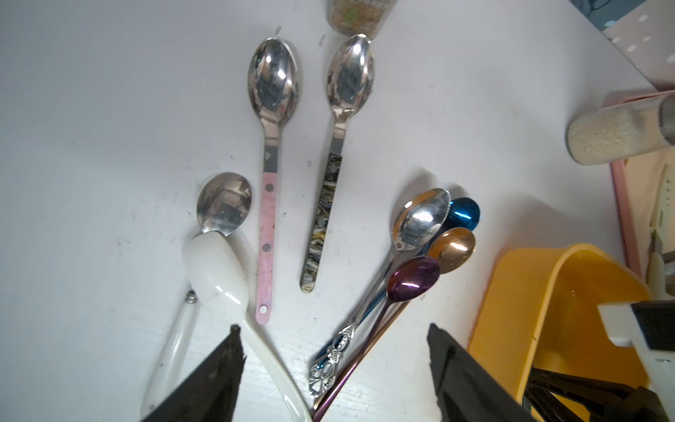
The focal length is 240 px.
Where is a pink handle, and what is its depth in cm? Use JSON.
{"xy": [268, 204], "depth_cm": 19.8}
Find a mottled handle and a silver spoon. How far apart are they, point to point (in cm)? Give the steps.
Mottled handle: at (308, 279), depth ~ 20.3 cm
Silver spoon: at (352, 66), depth ~ 20.1 cm
Difference in the image plane ~ 17.4 cm
Depth difference = 20.3 - 20.1 = 0.2 cm
Straight-line distance = sqrt(difference in the image plane**2 + depth difference**2) = sqrt(17.4**2 + 0.2**2) = 17.4 cm
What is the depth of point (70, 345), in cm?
16.3
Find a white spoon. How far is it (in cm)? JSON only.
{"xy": [216, 276], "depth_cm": 17.3}
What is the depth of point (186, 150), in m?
0.19
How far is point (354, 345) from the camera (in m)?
0.22
